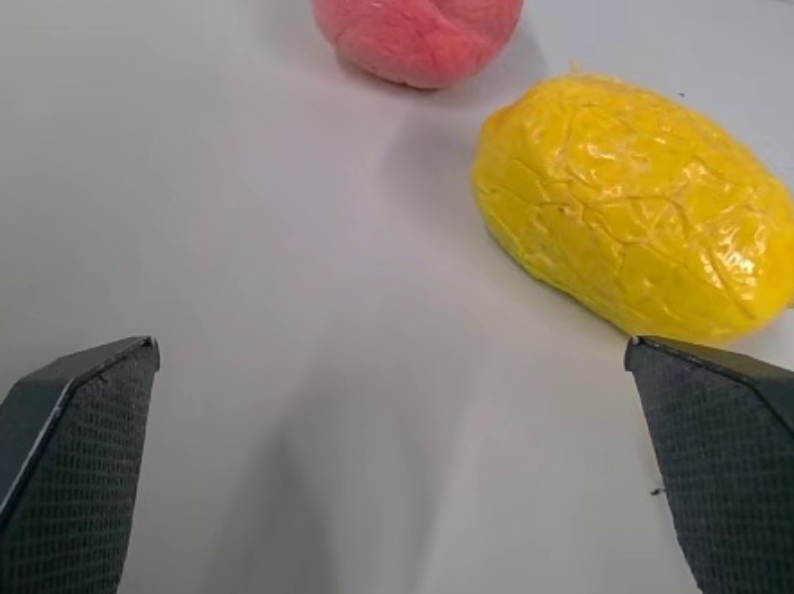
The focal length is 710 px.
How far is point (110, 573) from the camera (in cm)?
8.0
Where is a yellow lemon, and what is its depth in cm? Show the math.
Pixel: (611, 187)
Edge pixels: (586, 305), (701, 117)
Size in pixels = √((701 - 586)² + (305 - 117)²) = 220 px
Real size ≈ 4.9 cm
Depth = focal length × real size / size in pixels = 710 × 4.9 / 220 = 15.8 cm
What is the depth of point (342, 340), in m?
0.157
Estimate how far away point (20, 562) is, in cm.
6.2
